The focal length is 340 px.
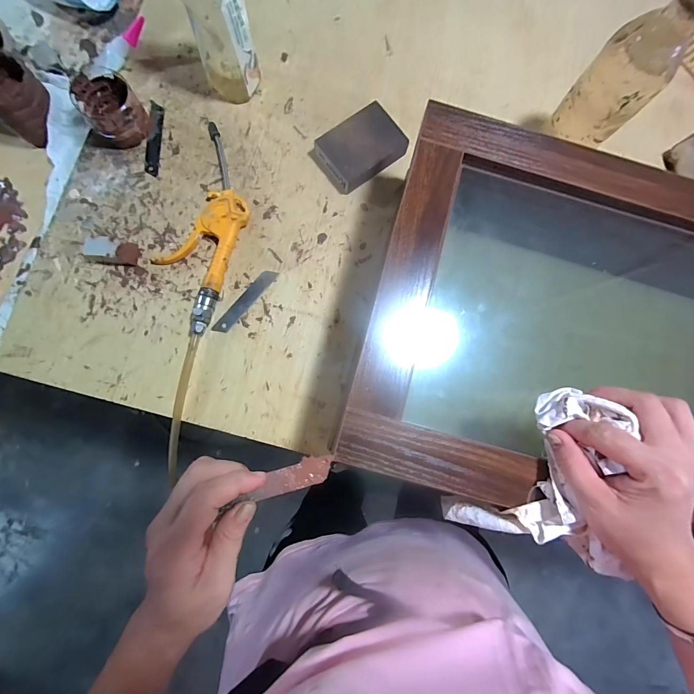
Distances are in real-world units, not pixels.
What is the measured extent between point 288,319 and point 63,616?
1625mm

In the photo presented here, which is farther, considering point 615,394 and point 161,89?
point 161,89

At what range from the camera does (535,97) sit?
477mm

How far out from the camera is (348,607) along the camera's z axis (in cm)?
30.2

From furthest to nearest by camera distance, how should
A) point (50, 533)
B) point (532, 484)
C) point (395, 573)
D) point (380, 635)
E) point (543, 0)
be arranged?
point (50, 533) > point (543, 0) > point (395, 573) > point (532, 484) > point (380, 635)

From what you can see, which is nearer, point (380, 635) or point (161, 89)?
point (380, 635)

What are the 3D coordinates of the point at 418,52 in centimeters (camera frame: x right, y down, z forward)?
(10.0, -41.2, 48.2)

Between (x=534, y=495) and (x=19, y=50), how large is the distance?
79.2cm

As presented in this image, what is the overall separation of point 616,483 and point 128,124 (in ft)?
1.969

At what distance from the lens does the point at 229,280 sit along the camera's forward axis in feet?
1.372

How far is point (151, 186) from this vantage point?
1.405ft

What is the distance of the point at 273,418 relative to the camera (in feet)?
1.312

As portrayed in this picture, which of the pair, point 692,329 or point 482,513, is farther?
point 692,329

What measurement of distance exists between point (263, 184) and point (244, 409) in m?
0.281

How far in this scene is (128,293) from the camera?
40.9 cm

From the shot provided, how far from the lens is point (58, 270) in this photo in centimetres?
40.6

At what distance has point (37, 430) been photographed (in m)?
1.221

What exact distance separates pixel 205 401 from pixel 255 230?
0.216 m

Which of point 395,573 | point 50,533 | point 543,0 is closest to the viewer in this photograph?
point 395,573

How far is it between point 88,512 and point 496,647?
4.913ft

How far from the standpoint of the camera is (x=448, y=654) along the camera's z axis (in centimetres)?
23.3

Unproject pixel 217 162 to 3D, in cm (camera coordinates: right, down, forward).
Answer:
(-16.5, -23.5, 43.8)

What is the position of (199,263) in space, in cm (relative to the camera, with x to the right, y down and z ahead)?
(-17.9, -10.1, 41.9)
